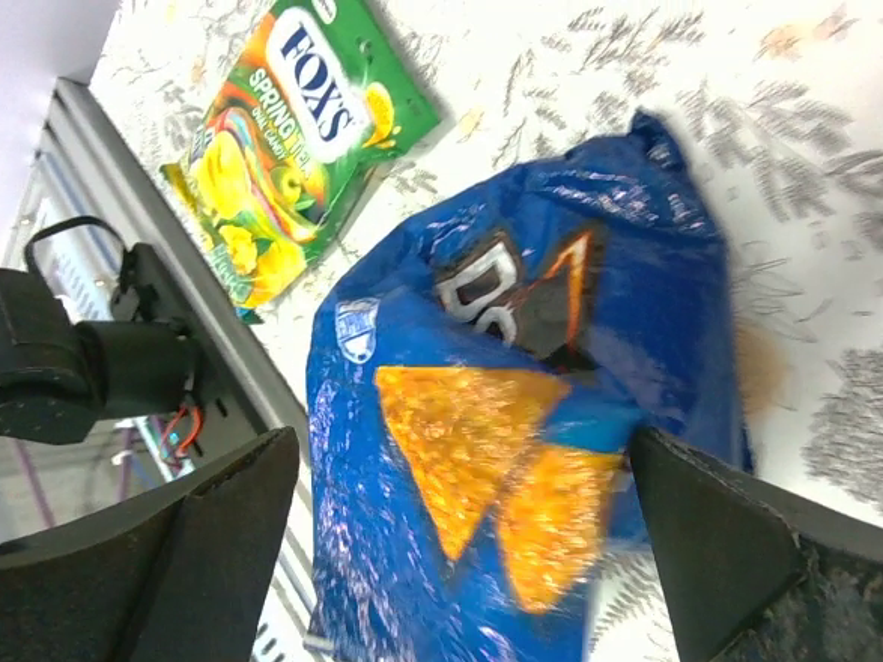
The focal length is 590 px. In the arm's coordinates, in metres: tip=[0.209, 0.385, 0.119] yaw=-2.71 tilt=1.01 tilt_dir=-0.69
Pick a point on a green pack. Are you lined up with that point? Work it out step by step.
Green pack: pixel (319, 104)
Going straight down, the gripper lands at: (621, 411)
Offset right in the picture ≈ -0.148 m
Offset up in the picture ≈ 0.153 m
Picture right, in the arm's axes = (cos(yaw), sin(yaw)) = (cos(-2.71), sin(-2.71)) = (-0.908, -0.418)
Picture up, in the arm's axes = (-sin(yaw), cos(yaw)) = (0.418, -0.908)
Move = offset right × picture right + offset up × picture up = -0.148 × (-0.908, -0.418) + 0.153 × (0.418, -0.908) = (0.198, -0.077) m
Target = tip + move = (0.209, 0.385) + (0.198, -0.077) = (0.407, 0.308) m
Distance to move = √(0.198² + (-0.077)²) = 0.212 m
Lined up (within 0.02 m)? 0.212 ≥ 0.02, so no
